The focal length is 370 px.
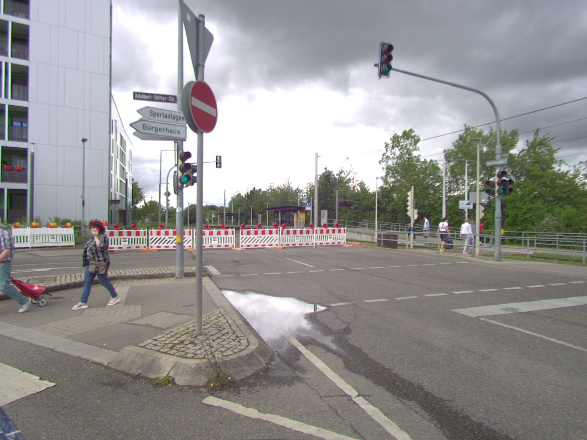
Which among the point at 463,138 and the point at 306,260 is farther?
the point at 463,138

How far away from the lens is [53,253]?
17163mm

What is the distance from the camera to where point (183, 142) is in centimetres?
925

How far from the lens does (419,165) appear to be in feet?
148

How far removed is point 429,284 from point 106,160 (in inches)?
1027

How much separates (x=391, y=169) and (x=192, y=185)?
39531mm

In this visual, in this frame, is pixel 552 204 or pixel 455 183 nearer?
pixel 552 204

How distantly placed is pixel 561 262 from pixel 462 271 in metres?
5.80

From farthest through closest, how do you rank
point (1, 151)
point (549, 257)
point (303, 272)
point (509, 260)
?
point (1, 151) → point (549, 257) → point (509, 260) → point (303, 272)

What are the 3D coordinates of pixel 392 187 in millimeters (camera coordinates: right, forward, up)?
(13508, 51009, 4297)

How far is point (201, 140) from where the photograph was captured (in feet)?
13.9

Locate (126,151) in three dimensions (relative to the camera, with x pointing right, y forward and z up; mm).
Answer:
(-34147, 72878, 13469)

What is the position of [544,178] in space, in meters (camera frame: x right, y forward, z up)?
(20.88, 31.67, 3.33)

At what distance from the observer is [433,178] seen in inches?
1605

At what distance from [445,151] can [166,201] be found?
29200mm

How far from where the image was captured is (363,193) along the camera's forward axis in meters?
51.2

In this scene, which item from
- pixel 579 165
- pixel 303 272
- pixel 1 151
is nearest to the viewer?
pixel 303 272

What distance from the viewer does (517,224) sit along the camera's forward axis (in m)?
31.0

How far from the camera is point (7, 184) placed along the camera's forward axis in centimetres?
2402

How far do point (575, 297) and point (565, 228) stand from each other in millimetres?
25915

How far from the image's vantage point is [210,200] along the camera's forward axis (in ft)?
14.4

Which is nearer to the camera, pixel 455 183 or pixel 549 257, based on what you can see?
pixel 549 257

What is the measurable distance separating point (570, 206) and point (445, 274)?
2615 cm
